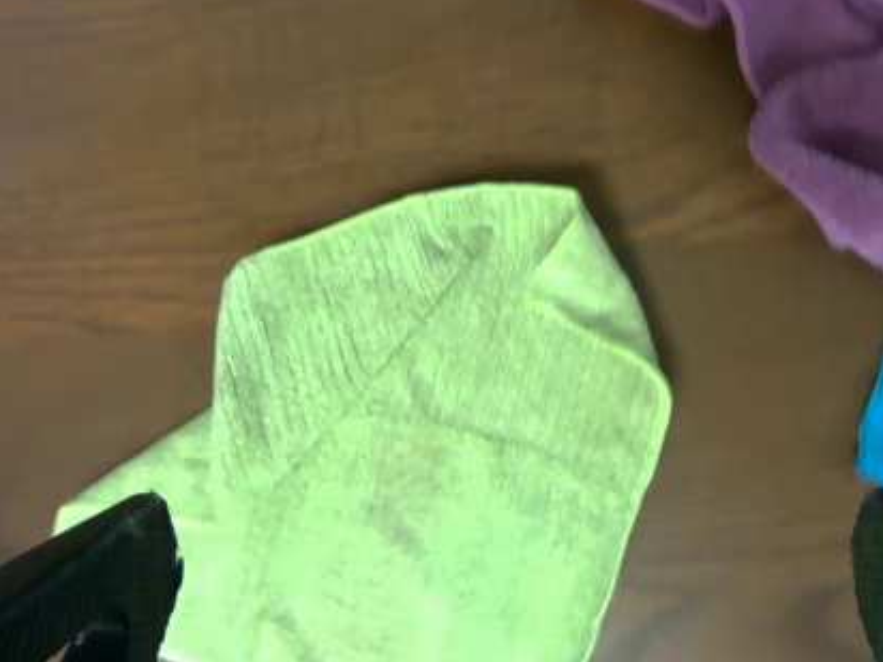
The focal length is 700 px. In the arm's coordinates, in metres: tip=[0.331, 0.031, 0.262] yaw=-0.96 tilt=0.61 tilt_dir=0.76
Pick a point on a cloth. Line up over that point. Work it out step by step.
Cloth: at (403, 478)
Going straight down, the gripper lands at: (561, 453)
Gap right in the picture ≈ -0.083 m
Gap up in the picture ≈ -0.014 m
Picture right, in the arm's axes = (cos(yaw), sin(yaw)) = (cos(-0.96), sin(-0.96)) = (0.574, -0.819)
Picture up, in the arm's axes = (-sin(yaw), cos(yaw)) = (0.819, 0.574)
Move = gap right × picture right + gap up × picture up = -0.083 × (0.574, -0.819) + (-0.014) × (0.819, 0.574) = (-0.059, 0.060) m
Goal = tip + move = (0.331, 0.031) + (-0.059, 0.060) = (0.272, 0.091) m
Length of the move = √((-0.059)² + 0.060²) = 0.084 m
Lined up to begin with (within 0.02 m)? 0.084 ≥ 0.02, so no
